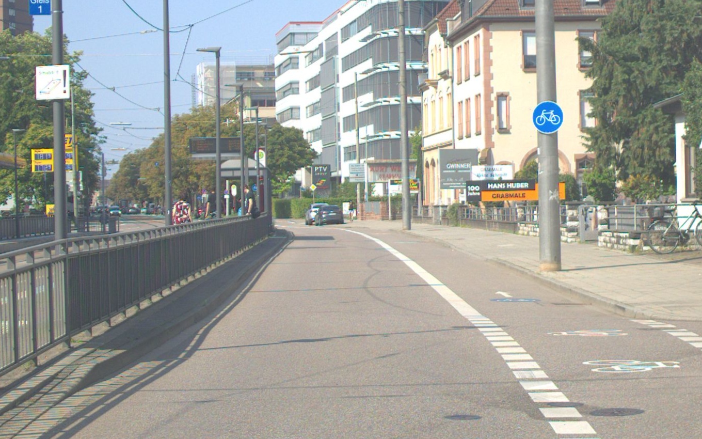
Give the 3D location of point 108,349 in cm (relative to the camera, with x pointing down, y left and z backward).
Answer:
(116, 217, -1589)

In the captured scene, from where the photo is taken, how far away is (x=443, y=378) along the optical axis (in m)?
14.3

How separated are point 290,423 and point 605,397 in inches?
104

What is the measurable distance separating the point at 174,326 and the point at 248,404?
6432 millimetres

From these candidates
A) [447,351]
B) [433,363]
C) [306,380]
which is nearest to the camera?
[306,380]

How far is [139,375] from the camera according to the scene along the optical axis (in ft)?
49.7

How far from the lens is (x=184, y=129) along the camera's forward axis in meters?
27.1

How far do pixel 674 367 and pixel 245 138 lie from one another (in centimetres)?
3892

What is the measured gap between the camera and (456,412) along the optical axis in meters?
12.1

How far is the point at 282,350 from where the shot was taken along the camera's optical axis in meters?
17.2

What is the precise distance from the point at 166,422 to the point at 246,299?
581 inches

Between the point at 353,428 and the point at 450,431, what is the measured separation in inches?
25.3

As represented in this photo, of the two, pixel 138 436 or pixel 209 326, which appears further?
pixel 209 326

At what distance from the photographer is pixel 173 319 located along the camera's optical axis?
65.2 feet

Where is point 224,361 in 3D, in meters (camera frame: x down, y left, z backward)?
(1.29, 1.16, -16.19)

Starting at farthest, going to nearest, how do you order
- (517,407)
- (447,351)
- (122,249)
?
(122,249) > (447,351) > (517,407)

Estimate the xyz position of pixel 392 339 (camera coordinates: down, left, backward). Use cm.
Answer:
(122, -43, -1813)

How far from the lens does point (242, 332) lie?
1942 centimetres

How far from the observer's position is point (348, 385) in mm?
13960

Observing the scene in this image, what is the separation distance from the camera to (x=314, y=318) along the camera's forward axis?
2162 centimetres

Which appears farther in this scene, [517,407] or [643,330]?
[643,330]

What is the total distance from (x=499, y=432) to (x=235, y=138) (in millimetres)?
42122
